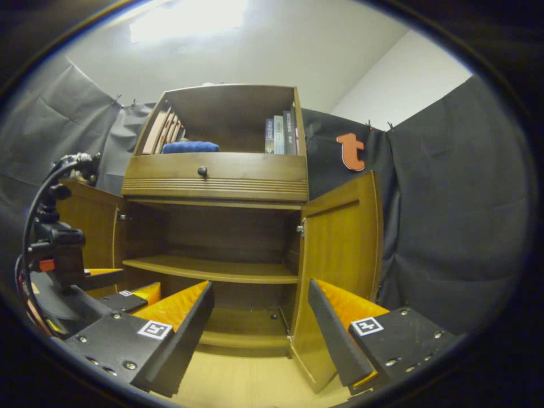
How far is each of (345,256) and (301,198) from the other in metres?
0.245

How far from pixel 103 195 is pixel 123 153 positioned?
0.593m

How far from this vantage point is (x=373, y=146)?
1.047 m

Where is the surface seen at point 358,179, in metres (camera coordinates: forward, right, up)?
(0.225, 0.118, 0.038)

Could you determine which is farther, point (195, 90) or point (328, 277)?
point (195, 90)

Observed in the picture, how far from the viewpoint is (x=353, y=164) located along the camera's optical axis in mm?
988

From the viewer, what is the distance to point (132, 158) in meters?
0.433

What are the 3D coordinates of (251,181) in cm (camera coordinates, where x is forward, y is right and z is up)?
(46.2, -5.3, 6.7)

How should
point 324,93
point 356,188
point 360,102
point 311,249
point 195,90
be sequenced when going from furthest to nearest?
point 324,93 → point 360,102 → point 195,90 → point 311,249 → point 356,188

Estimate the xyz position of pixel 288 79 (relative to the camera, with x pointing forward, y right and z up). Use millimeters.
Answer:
(1816, 254, 1831)

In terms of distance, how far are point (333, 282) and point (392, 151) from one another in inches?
47.77

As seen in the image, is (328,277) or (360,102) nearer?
(328,277)

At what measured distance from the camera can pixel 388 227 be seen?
0.890m

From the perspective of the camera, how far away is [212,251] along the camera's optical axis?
739 mm

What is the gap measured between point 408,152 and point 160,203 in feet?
4.435

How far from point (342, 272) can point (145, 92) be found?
292.8 centimetres

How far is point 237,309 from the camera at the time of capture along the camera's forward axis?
0.703 meters

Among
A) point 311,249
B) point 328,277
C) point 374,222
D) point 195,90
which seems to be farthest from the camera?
point 195,90

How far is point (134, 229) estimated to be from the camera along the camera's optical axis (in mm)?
462

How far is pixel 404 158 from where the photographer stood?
923 mm

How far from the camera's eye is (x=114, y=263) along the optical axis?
1.122 feet

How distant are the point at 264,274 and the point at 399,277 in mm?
856

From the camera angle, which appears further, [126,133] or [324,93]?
[324,93]
